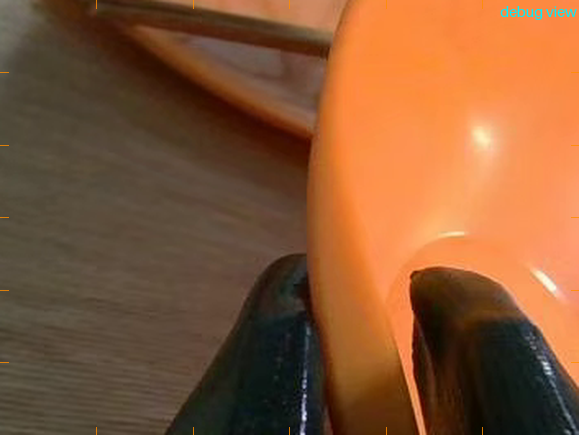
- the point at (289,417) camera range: 6.4 centimetres
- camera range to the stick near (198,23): 18.8 centimetres
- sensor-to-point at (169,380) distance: 13.5 centimetres
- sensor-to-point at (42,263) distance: 13.8 centimetres
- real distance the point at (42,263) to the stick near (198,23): 8.5 centimetres
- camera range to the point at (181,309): 14.9 centimetres
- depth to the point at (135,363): 13.4 centimetres
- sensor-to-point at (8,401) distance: 11.5 centimetres
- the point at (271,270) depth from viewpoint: 9.2 centimetres
